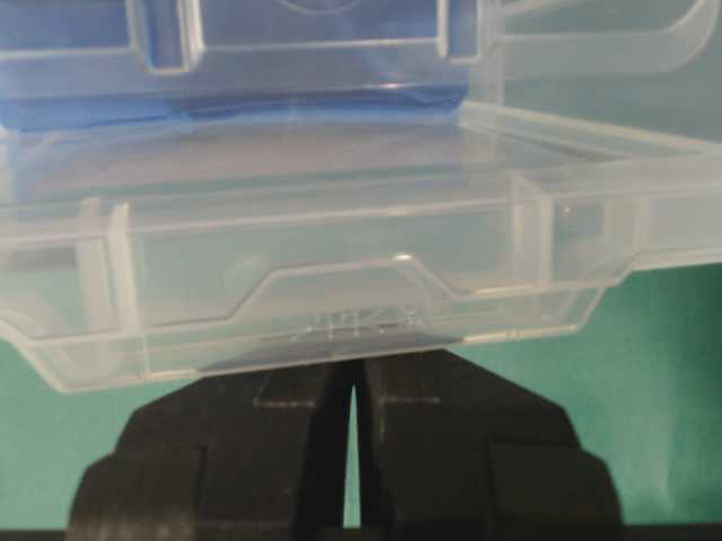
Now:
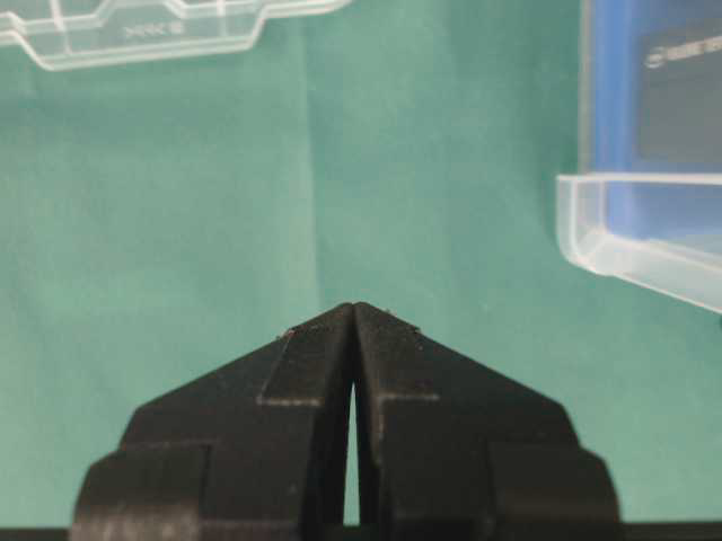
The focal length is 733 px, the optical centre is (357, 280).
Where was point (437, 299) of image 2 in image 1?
out of view
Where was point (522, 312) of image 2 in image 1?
out of view
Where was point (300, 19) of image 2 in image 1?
out of view
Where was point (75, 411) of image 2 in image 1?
out of view
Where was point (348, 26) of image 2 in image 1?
out of view
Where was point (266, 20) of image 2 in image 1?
out of view
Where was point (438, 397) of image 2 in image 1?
on the gripper
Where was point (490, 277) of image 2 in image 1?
out of view
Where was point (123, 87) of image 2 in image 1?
out of view
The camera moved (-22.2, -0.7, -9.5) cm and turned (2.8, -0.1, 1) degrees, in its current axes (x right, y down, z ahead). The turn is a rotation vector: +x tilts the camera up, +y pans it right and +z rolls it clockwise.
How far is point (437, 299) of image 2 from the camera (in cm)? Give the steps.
Same point in image 1: out of view, so can't triangulate
Depth by eye ≈ 34.7 cm
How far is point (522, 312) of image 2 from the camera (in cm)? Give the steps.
Same point in image 1: out of view, so can't triangulate
Depth by eye ≈ 35.8 cm
